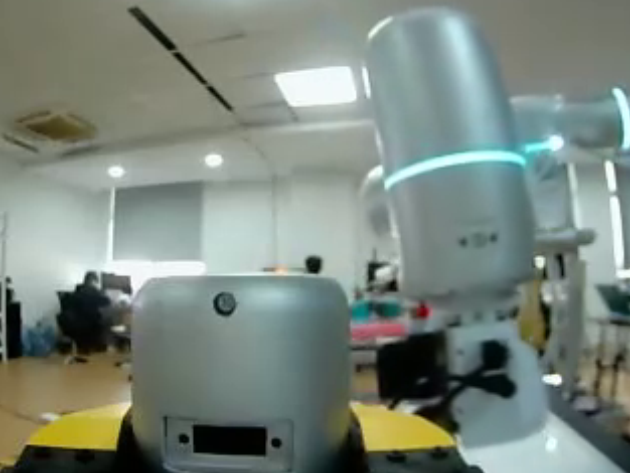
The depth of the point at (85, 262) is 5.2 m.
The estimated depth of the point at (178, 190) from the camera is 5.3 m.
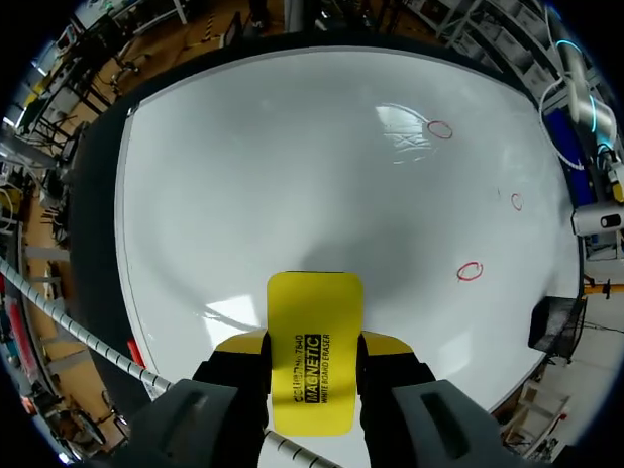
The depth of the yellow eraser at pixel (313, 349) is 0.1 m.
The estimated depth of the point at (379, 213) from the camera is 0.2 m.
